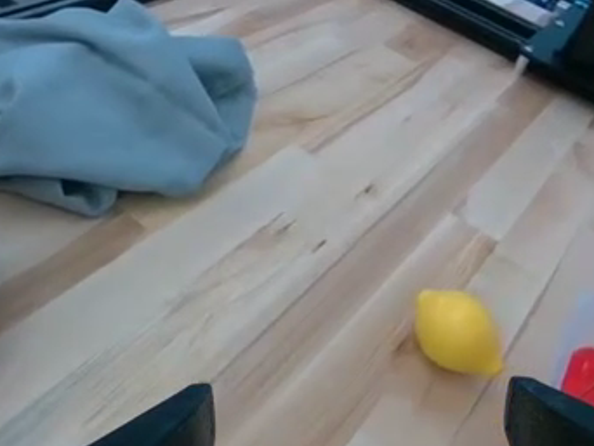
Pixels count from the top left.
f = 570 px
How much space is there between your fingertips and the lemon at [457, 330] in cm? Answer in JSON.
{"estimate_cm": 21.8}
